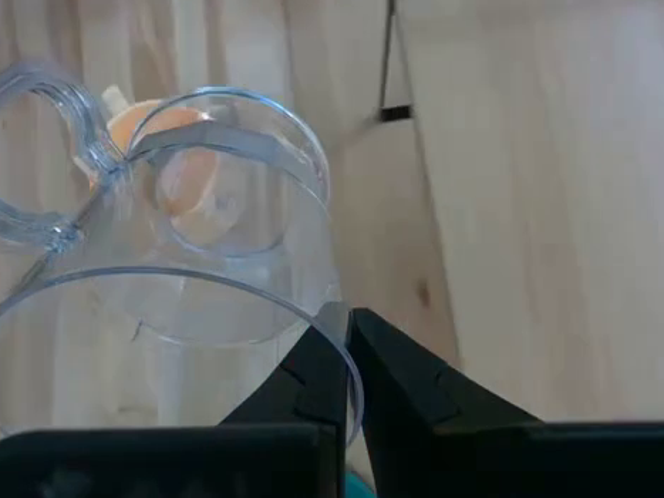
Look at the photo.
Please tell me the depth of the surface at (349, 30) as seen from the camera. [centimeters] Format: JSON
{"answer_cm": 38.8}
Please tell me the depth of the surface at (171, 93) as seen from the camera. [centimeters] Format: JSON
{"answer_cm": 39.2}
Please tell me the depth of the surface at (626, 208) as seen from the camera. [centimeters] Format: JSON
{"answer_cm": 21.0}
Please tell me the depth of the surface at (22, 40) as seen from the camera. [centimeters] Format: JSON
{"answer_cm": 41.0}
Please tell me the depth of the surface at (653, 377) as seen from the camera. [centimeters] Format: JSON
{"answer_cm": 20.0}
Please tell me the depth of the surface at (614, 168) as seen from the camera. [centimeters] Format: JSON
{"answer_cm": 21.3}
